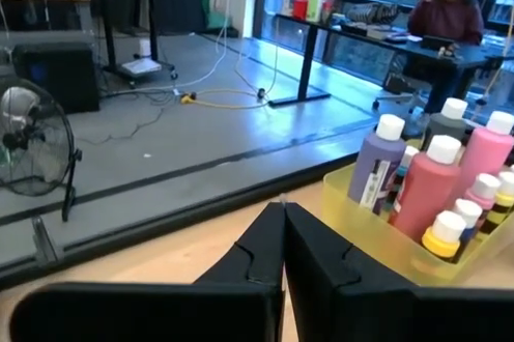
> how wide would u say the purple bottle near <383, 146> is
Something like 46 mm.
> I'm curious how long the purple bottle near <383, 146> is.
117 mm, roughly.
